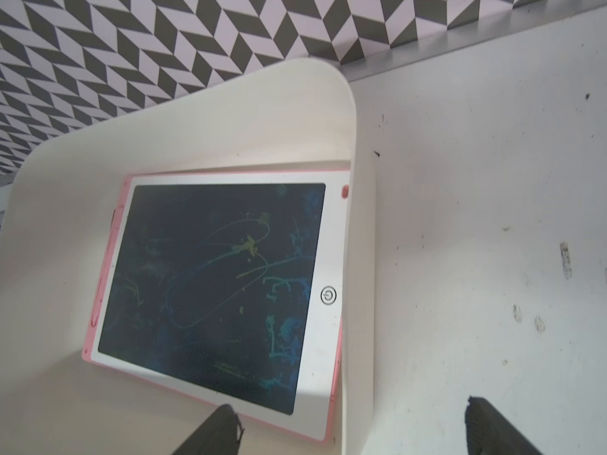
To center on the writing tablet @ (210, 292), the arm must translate left.
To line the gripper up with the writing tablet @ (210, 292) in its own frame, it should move 0.103 m left and 0.049 m down.
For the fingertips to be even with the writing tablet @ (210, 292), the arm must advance 0.144 m.
